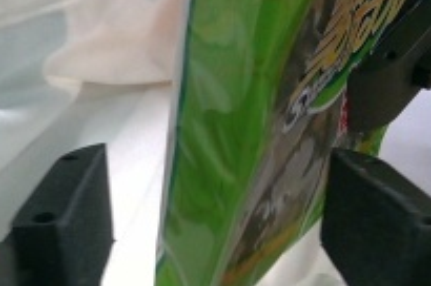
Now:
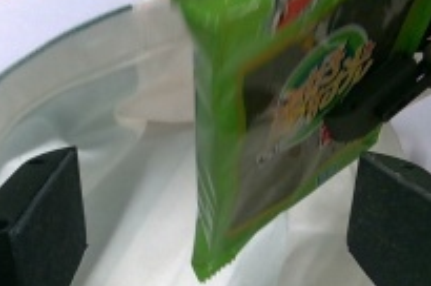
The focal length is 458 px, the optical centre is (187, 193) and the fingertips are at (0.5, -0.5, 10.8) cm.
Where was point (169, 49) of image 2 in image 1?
out of view
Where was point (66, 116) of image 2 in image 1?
out of view
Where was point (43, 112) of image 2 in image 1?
out of view
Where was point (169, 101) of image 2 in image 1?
[107, 59]
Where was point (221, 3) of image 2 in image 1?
out of view
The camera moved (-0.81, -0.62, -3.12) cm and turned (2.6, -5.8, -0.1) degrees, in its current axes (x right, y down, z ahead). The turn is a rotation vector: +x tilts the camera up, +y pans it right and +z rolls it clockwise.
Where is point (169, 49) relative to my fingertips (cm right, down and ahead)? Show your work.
Same point in image 1: out of view, so can't triangulate
Depth: about 28.0 cm
Right of the camera = (x - centre x) * depth / focal length = (169 - 187) * 28.0 / 458 = -1.1 cm
Down from the camera = (y - centre y) * depth / focal length = (49 - 193) * 28.0 / 458 = -8.8 cm
Offset = (right, down, depth) - fingertips = (-1.1, -8.8, 28.0) - (0.5, -0.5, 10.8) = (-1.6, -8.3, 17.2) cm
Would the fingertips close on that exact spot? no
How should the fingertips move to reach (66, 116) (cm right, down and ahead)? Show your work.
Same point in image 1: out of view, so can't triangulate
Depth: about 25.9 cm
Right of the camera = (x - centre x) * depth / focal length = (66 - 187) * 25.9 / 458 = -6.8 cm
Down from the camera = (y - centre y) * depth / focal length = (116 - 193) * 25.9 / 458 = -4.4 cm
Offset = (right, down, depth) - fingertips = (-6.8, -4.4, 25.9) - (0.5, -0.5, 10.8) = (-7.3, -3.9, 15.1) cm
Would the fingertips close on that exact spot? no
